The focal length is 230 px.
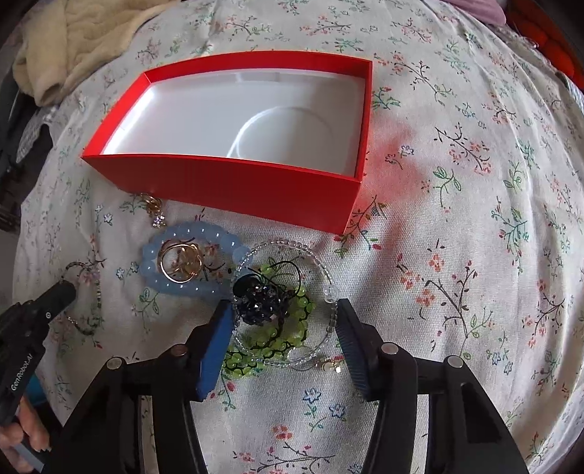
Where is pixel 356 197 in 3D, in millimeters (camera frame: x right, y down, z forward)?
(25, -15, 87)

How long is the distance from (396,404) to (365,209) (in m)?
0.11

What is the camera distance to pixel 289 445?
9.5 cm

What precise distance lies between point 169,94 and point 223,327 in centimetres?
17.1

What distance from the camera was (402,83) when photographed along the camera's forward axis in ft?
0.51

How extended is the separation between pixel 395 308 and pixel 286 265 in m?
0.07

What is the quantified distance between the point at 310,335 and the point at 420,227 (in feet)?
0.28

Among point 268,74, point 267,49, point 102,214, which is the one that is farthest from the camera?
point 267,49

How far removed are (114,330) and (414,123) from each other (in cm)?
27.5

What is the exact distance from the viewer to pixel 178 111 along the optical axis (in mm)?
129

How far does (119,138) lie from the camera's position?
128mm

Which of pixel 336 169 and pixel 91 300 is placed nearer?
pixel 336 169

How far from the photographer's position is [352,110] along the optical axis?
108 millimetres

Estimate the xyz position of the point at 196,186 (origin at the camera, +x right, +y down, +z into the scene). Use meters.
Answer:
(-0.051, -0.027, 0.115)

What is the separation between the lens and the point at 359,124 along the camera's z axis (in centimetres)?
10.3

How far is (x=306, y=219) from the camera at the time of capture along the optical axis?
4.70 inches

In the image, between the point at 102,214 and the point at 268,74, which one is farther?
the point at 102,214

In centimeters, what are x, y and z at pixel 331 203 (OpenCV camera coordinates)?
(1.6, -1.4, 9.5)

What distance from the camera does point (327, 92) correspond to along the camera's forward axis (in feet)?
0.38

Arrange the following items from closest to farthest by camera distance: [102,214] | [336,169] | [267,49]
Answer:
[336,169], [102,214], [267,49]

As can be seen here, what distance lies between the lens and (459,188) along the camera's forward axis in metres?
0.12

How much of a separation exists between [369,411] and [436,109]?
0.22 metres

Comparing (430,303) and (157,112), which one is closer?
(430,303)
